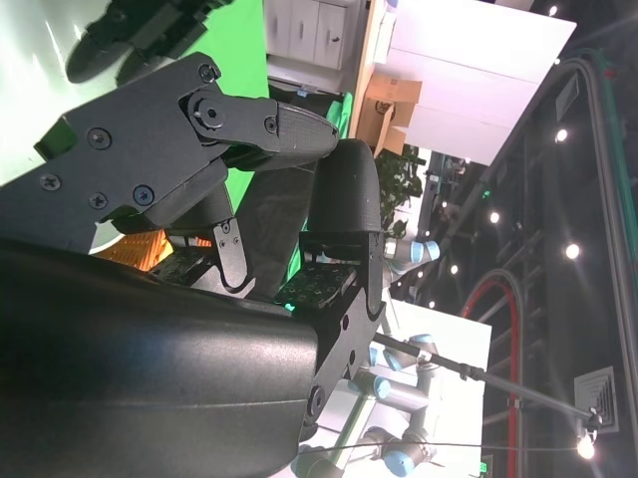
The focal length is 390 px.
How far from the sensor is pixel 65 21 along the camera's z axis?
0.963 ft

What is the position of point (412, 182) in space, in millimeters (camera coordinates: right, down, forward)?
(1121, -703, 4931)

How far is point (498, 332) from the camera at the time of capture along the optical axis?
4909 millimetres

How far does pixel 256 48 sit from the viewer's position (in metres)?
0.677

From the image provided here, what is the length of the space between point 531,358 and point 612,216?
5.583 ft

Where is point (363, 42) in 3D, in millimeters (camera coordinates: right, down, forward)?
(201, -1004, 1971)

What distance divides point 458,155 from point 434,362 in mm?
2350

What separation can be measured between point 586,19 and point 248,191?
16.806 ft

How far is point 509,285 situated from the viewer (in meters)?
4.916

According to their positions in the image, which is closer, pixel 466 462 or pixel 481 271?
pixel 466 462

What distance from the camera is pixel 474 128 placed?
2.731m

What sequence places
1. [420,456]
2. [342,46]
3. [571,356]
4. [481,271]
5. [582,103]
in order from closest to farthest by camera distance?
[420,456]
[342,46]
[571,356]
[582,103]
[481,271]

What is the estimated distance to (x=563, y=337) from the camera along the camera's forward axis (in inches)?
136.88

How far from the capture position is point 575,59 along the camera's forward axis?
4143 mm

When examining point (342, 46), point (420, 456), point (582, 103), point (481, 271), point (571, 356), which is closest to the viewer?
point (420, 456)

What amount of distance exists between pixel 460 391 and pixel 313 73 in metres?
1.953

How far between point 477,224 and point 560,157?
175.5 centimetres

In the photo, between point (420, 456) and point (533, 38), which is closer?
point (420, 456)

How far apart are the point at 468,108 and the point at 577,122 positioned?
91.54 inches

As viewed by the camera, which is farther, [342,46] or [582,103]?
[582,103]

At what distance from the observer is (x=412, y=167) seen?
5.061 m

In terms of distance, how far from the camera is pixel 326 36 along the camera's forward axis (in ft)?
6.985

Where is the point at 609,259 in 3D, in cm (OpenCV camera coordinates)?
(223.7, 16.9, 299.6)
